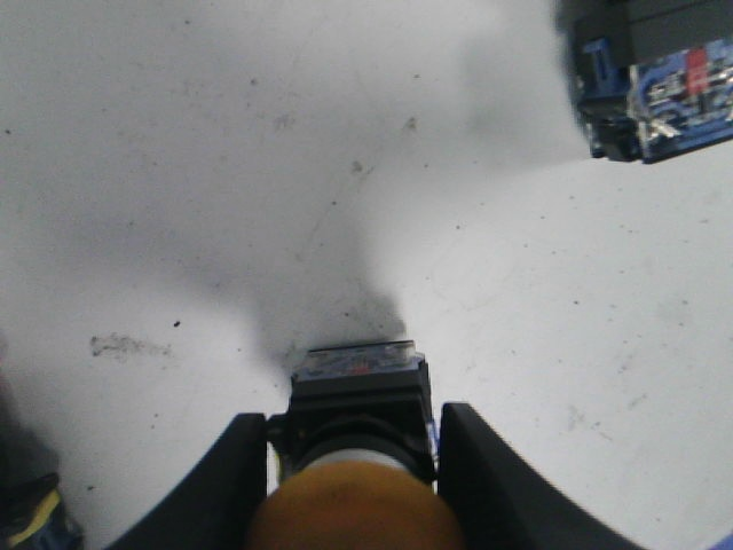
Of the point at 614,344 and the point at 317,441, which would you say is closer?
the point at 317,441

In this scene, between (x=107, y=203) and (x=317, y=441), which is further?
(x=107, y=203)

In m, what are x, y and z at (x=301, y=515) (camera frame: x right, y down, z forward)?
(-0.010, 0.039, 0.084)

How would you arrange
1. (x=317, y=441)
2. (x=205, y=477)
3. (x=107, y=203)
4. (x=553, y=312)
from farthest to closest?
(x=553, y=312) → (x=107, y=203) → (x=317, y=441) → (x=205, y=477)

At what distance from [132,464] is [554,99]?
16.5 centimetres

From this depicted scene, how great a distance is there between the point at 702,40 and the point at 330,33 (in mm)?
93

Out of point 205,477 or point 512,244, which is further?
point 512,244

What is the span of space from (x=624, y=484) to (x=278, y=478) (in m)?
0.132

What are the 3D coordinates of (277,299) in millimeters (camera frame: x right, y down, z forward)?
(-26, 15, 164)

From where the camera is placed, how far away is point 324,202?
162mm

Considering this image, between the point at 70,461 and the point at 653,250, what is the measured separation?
0.187m

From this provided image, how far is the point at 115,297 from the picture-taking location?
158 millimetres

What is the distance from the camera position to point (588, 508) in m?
0.184

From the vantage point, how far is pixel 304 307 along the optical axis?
166mm

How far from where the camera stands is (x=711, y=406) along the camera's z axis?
0.610ft

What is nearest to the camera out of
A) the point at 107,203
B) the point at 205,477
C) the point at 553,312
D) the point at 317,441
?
the point at 205,477

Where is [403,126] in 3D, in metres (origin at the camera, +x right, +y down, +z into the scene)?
(0.011, -0.036, 0.163)

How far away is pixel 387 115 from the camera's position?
0.162 m

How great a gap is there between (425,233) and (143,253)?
81 millimetres

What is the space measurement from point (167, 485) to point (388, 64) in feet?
0.466

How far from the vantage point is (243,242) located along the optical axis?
0.521 feet

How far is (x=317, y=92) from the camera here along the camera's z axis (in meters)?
0.160

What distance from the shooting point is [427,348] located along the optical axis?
17.2 centimetres
